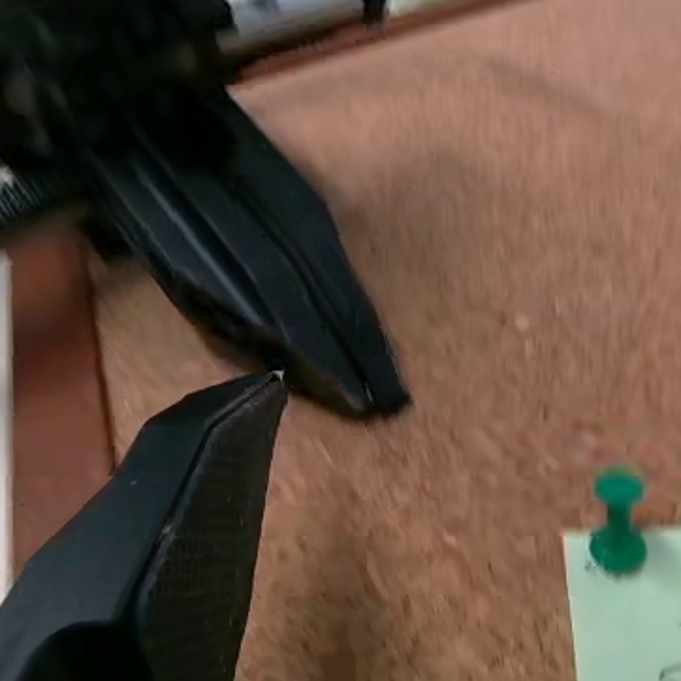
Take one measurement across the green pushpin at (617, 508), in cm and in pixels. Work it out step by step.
Actual size: about 1.6 cm
Endpoints: (617, 467), (617, 574)
Size in pixels = 574 - 467 = 107 px
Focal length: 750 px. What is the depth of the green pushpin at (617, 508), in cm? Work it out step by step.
Distance = focal length * actual size / size in pixels = 750 * 1.6 / 107 = 11.2 cm
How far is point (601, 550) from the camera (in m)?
0.105
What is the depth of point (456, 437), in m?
0.126
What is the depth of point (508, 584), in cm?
10.6
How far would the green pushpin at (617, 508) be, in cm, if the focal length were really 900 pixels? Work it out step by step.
Distance = focal length * actual size / size in pixels = 900 * 1.6 / 107 = 13.5 cm
